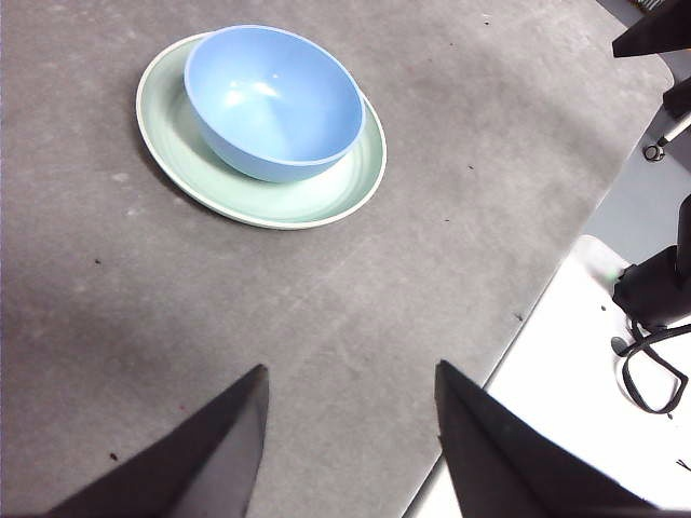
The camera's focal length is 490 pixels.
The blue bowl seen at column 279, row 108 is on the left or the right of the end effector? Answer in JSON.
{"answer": "left"}
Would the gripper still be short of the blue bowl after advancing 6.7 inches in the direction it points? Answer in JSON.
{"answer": true}
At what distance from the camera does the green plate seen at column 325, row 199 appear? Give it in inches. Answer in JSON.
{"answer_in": 16.0}
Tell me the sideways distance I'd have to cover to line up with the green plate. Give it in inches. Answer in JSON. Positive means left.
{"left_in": 1.0}
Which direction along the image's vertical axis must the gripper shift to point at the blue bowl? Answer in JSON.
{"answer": "up"}
